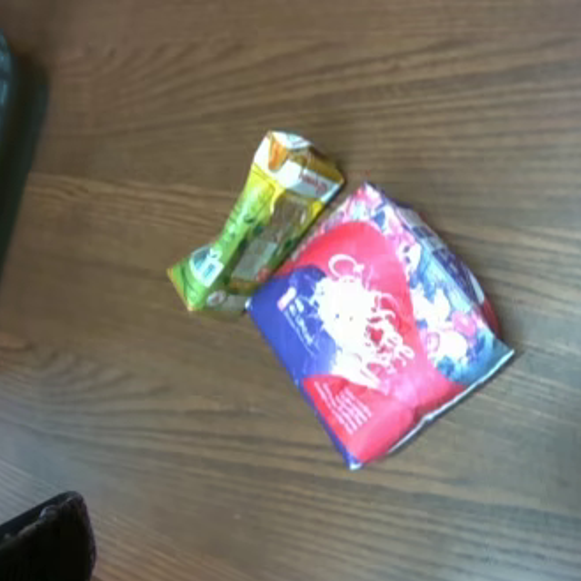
Q: is the gripper right of the green packet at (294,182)
Yes or no?
A: Yes.
Q: fingertips to the green packet, forward component along the gripper's axis only (centimeters)?
A: Around 30.3 cm.
